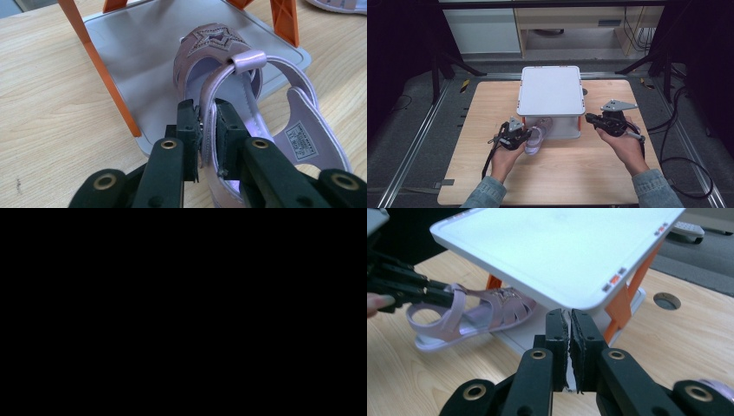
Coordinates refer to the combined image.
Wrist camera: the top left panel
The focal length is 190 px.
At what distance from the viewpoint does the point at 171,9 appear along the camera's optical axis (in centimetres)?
30.7

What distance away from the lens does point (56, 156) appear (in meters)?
0.181

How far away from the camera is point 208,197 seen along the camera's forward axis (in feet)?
0.530

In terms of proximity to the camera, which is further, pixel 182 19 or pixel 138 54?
pixel 182 19

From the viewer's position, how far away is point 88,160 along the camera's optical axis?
0.179 m

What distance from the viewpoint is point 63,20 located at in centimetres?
30.7

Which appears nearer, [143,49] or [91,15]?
[143,49]

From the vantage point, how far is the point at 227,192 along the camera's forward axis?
0.272ft

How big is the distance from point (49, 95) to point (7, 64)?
0.303ft

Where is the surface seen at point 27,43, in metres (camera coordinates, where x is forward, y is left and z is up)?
(0.275, 0.230, 0.090)

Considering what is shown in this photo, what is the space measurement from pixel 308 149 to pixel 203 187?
0.091 metres

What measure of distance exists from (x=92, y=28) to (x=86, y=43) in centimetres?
16.4

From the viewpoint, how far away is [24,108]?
21.2cm

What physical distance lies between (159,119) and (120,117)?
0.149 feet

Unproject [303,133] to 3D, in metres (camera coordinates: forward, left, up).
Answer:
(0.114, -0.073, -0.018)

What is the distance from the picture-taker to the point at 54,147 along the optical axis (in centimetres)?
18.6

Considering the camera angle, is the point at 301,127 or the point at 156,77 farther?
the point at 156,77
